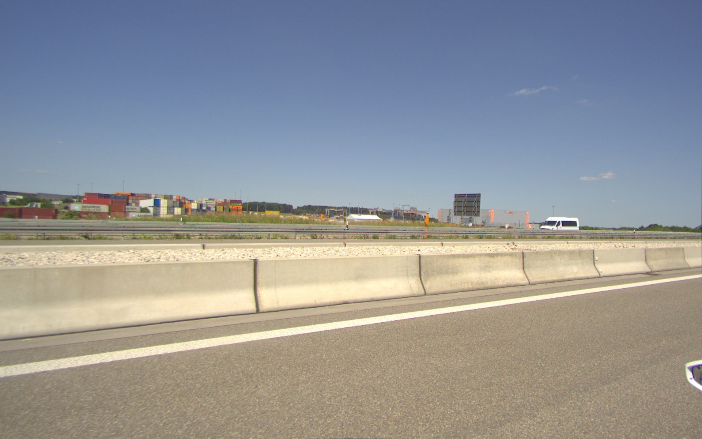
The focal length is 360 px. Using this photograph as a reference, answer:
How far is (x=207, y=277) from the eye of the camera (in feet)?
18.0

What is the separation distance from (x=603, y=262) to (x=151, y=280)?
12.7 metres

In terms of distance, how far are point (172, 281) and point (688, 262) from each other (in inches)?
759

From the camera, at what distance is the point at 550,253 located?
33.4 ft

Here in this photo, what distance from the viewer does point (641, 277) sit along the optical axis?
10318 mm

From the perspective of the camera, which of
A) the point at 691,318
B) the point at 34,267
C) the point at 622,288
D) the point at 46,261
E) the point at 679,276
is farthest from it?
the point at 679,276

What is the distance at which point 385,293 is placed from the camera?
23.0 feet

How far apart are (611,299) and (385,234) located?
78.1ft

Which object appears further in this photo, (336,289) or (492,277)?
(492,277)

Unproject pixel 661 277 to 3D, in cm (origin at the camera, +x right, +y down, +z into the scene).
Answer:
(893, 155, 1044)

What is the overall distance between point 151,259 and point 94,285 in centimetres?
73

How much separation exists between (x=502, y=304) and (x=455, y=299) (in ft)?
2.75

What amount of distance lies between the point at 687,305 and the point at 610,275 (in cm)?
402

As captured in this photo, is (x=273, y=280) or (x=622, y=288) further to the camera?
(x=622, y=288)

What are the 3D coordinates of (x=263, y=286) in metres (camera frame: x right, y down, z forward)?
(-1.48, 1.02, 5.92)

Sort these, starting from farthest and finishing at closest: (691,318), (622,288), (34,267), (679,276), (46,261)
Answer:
(679,276) → (622,288) → (691,318) → (46,261) → (34,267)

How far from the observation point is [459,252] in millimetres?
8335

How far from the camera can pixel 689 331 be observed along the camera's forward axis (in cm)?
523

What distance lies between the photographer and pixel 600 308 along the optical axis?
6.50 m

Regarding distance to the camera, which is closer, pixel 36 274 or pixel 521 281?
pixel 36 274

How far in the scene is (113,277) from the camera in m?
4.92

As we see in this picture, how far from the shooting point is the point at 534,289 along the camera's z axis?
7954 mm

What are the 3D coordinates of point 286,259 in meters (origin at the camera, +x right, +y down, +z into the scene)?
(-1.16, 0.61, 6.17)
